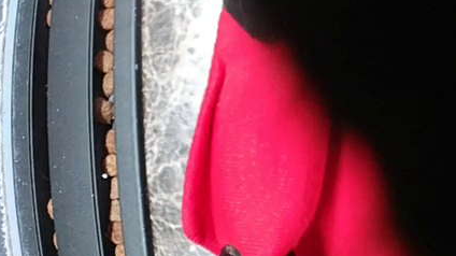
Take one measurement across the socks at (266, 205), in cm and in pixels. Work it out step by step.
Physical span: about 4.6 cm
Edge pixels: (212, 251), (354, 134)
Span in pixels = sqrt((354 - 212)^2 + (251 - 134)^2) = 184 px
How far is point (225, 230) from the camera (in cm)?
7.8
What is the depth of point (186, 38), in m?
0.108
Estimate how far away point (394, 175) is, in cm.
8.7
